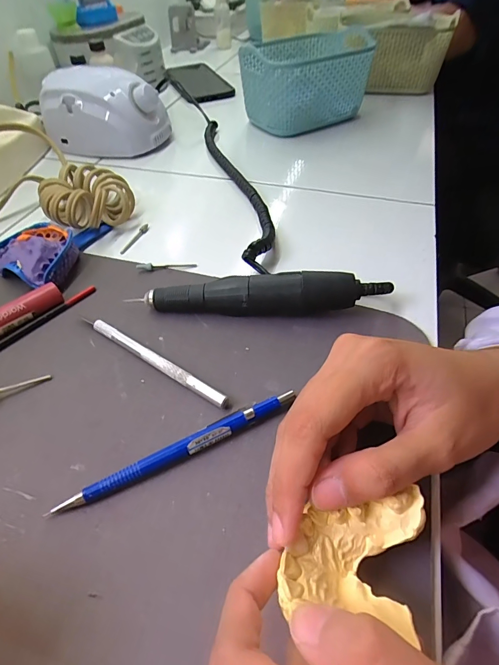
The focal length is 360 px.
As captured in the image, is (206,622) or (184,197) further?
(184,197)

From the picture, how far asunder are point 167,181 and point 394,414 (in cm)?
39.8

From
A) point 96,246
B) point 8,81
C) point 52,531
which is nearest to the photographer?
point 52,531

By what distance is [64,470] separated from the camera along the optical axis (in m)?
0.196

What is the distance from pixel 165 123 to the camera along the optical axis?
0.472 m

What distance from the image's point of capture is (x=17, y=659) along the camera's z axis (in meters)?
0.147

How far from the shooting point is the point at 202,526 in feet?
0.577

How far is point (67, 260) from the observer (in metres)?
0.294

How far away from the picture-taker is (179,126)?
580 millimetres

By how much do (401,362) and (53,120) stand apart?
50.0cm

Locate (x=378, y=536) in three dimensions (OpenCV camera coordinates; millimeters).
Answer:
(52, 82, 147)

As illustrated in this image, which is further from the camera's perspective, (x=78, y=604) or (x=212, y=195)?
(x=212, y=195)

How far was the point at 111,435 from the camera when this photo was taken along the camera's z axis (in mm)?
210

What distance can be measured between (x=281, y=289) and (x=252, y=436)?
0.324 ft

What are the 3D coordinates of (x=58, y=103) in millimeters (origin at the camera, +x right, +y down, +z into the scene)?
(-225, -270, 429)

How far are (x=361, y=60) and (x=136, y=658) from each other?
0.583 metres

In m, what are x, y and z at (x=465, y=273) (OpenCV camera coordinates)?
(0.805, -0.222, 1.358)

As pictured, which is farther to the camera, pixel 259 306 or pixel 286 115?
pixel 286 115

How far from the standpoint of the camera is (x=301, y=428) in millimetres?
138

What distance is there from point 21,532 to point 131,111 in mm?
437

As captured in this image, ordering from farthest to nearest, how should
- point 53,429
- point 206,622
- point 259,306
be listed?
point 259,306 > point 53,429 > point 206,622

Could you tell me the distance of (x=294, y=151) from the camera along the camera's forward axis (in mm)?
515

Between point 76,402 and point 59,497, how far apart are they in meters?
0.058
